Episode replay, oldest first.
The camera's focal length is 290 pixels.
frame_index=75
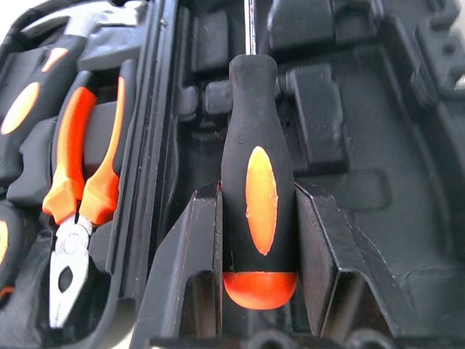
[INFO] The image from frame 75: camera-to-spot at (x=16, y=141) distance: 0.174m
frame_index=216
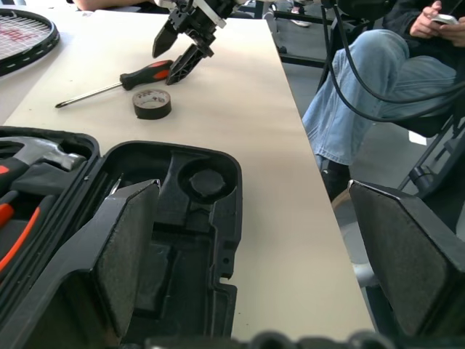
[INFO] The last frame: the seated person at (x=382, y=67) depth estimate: 0.845m
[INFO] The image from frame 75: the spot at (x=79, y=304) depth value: 0.128m
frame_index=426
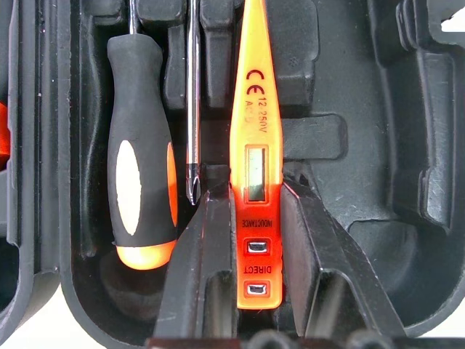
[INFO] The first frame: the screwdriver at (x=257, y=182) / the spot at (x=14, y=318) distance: 0.139m
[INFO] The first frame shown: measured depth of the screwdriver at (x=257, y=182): 0.077m
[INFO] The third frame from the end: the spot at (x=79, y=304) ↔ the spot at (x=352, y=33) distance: 0.190m
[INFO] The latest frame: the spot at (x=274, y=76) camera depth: 0.101m
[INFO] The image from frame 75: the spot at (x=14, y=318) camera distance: 0.133m
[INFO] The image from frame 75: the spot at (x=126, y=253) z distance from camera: 0.125m
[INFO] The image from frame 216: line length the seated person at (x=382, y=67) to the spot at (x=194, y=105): 0.702m
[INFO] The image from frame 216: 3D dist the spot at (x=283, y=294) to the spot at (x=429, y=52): 1.000m
